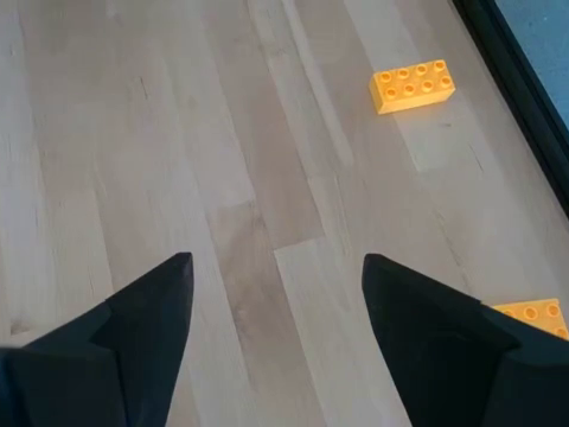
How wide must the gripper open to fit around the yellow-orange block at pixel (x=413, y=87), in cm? Just about 3.5 cm.
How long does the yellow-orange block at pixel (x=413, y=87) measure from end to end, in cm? Somewhere around 6.9 cm.
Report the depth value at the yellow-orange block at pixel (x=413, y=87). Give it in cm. The depth is 33.5 cm.
